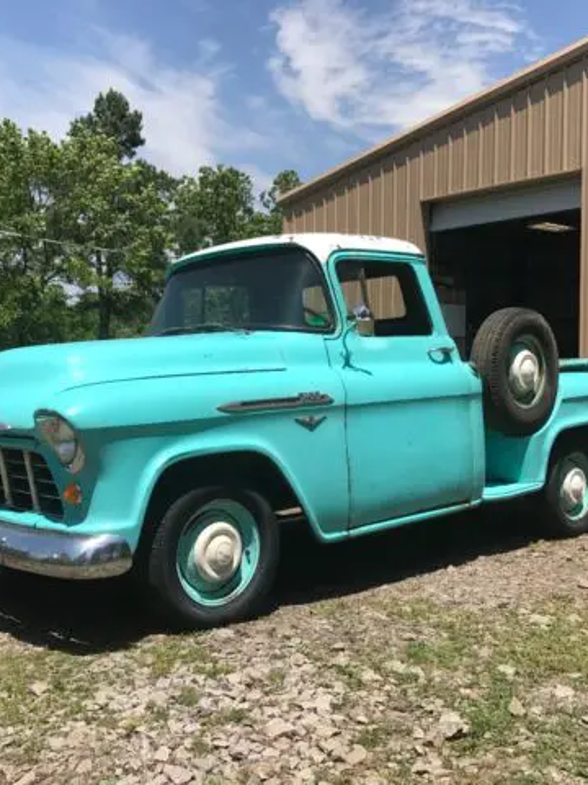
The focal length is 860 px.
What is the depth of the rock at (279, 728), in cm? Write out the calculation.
Edge pixels: (262, 731), (296, 727)
Actual size ≈ 12.7 cm
Size in the image = √((296 − 262)² + (731 − 727)²) = 34 px
Depth = focal length × actual size ÷ size in the image = 860 × 12.7 ÷ 34 = 321.2 cm
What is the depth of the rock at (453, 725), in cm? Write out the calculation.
Edge pixels: (437, 726), (470, 726)
Actual size ≈ 12.2 cm
Size in the image = 470 − 437 = 33 px
Depth = focal length × actual size ÷ size in the image = 860 × 12.2 ÷ 33 = 317.9 cm
